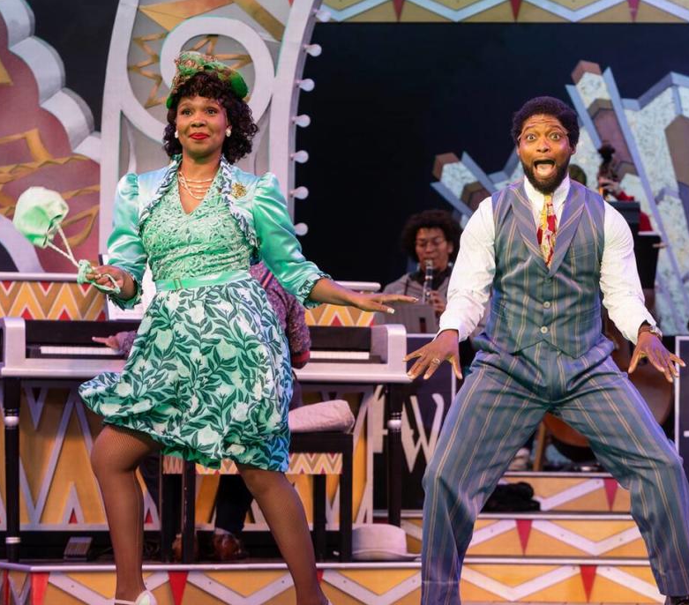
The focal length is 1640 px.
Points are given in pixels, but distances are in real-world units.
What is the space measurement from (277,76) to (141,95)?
2.16 ft

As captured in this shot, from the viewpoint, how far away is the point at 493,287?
18.1 ft

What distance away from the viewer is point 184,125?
5.60 meters

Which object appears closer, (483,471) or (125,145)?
(483,471)

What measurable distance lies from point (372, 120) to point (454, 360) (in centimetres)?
679

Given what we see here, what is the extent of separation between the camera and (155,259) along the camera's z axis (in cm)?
560

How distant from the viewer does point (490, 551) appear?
806 cm

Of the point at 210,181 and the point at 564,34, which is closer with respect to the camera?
the point at 210,181

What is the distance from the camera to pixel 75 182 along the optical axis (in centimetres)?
791

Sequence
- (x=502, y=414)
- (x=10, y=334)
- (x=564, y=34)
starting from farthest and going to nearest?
(x=564, y=34)
(x=10, y=334)
(x=502, y=414)

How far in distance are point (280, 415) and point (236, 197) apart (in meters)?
0.75

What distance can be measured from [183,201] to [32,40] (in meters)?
2.71

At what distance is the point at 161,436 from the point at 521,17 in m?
6.68

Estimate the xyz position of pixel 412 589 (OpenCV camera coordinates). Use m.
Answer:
(0.28, 1.20, 6.86)

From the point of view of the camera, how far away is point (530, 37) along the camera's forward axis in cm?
1137

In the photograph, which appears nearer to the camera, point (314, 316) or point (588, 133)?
point (314, 316)

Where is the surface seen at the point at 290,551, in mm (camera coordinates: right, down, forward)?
(-177, 819, 5394)

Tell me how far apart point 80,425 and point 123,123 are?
1.53 meters

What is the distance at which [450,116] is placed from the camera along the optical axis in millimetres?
11533

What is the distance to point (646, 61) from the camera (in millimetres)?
11274

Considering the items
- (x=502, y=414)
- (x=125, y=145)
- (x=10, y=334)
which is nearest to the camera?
(x=502, y=414)

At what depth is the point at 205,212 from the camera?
5.53 metres

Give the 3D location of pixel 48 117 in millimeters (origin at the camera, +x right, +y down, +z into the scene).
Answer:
(-1417, -886, 7927)
